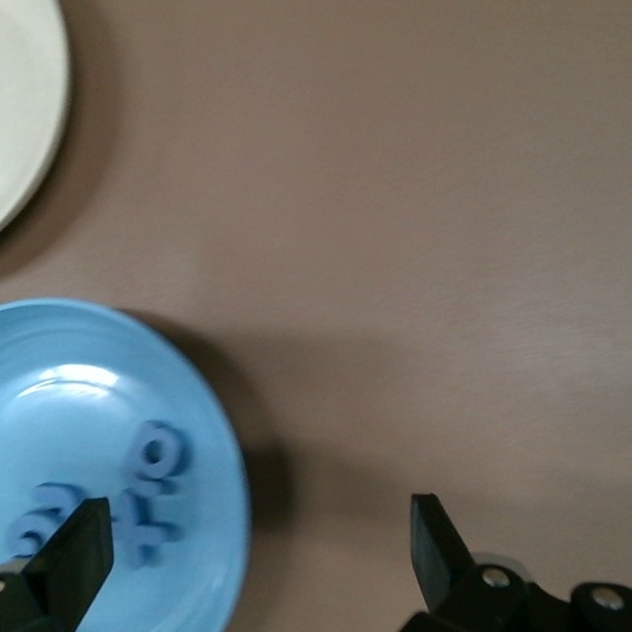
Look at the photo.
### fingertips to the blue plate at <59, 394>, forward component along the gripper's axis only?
Looks like 9.8 cm.

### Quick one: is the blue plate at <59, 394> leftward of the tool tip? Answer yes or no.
yes

